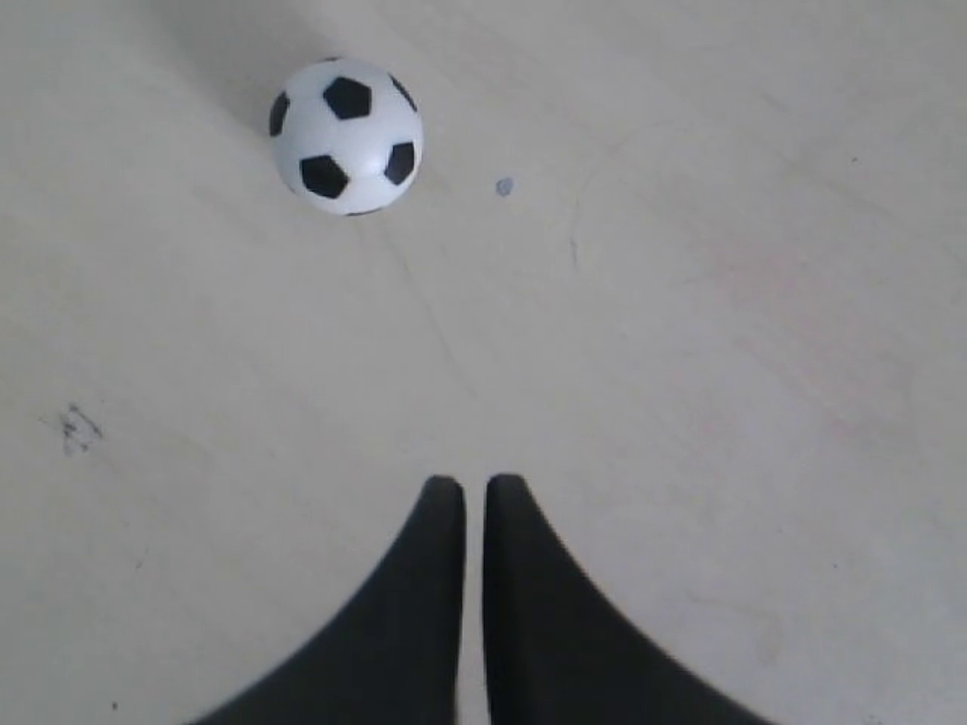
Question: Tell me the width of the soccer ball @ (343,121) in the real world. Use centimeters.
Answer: 3.3 centimeters

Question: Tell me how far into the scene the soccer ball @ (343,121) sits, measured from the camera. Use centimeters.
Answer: 15.8 centimeters

